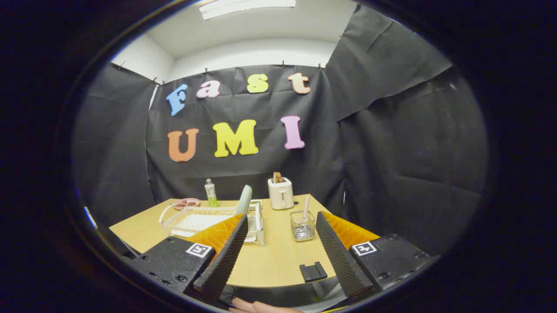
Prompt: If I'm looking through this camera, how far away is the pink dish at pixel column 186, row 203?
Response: Estimated at 755 millimetres.

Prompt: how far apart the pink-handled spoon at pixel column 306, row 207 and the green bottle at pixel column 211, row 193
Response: Best guess: 607 millimetres.

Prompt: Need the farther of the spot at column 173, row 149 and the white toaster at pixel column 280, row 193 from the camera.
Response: The spot at column 173, row 149 is deeper.

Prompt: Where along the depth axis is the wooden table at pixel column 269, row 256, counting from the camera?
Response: Close to 320 millimetres.

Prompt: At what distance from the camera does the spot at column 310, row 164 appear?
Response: That's 1149 millimetres.

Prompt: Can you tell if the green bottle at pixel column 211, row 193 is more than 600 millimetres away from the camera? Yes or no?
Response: Yes

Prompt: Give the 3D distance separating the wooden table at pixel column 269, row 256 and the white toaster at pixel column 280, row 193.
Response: 449 millimetres or so.

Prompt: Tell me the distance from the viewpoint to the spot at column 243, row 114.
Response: About 1070 millimetres from the camera.

